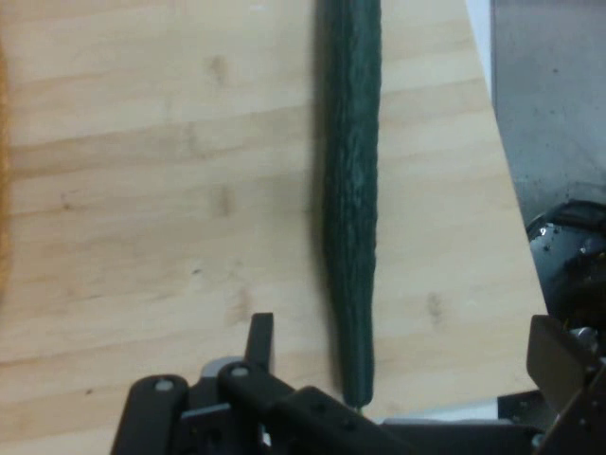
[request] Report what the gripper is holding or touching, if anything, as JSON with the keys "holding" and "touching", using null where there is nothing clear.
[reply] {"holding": null, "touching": null}
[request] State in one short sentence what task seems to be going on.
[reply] The gripper seems to be positioned to pick up or handle a cucumber on a wooden board.
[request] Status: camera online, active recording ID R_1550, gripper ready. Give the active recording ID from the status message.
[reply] R_1550
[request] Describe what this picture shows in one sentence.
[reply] A long dark green cucumber lies on a light wooden board, with black gripper parts at the bottom of the view and a grey metal surface at the right.
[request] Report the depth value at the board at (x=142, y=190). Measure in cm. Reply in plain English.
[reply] Roughly 39.0 centimeters from the viewpoint.
